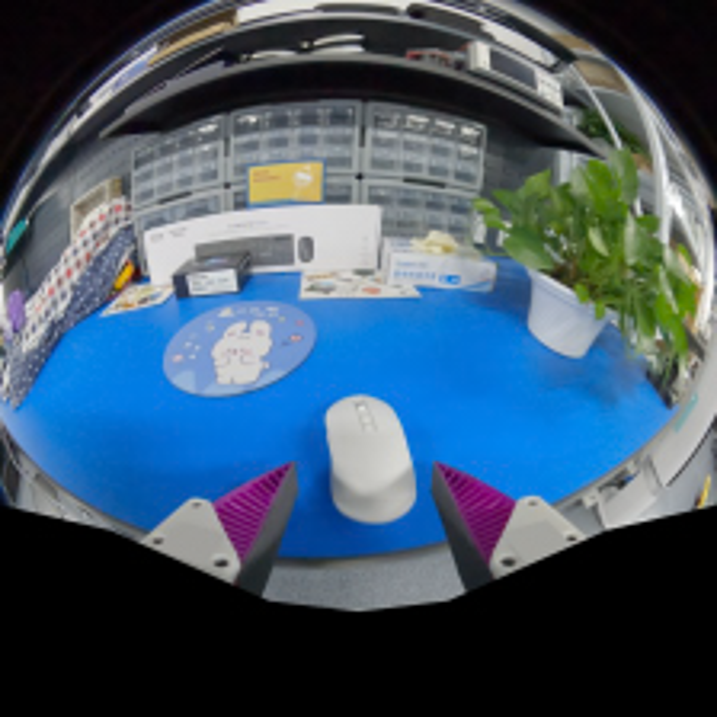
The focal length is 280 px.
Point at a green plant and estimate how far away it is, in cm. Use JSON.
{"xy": [580, 232], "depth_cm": 27.2}
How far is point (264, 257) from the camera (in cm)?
51.8
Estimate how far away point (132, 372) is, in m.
0.283
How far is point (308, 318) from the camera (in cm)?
39.3
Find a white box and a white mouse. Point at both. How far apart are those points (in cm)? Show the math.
White box: at (401, 264), depth ≈ 48.0 cm
White mouse: at (372, 465), depth ≈ 18.9 cm
Gap across the image ≈ 25.3 cm
Depth gap = 48.0 − 18.9 = 29.1 cm
Total distance = √(gap across the image² + depth gap²) = √(25.3² + 29.1²) = 38.6 cm
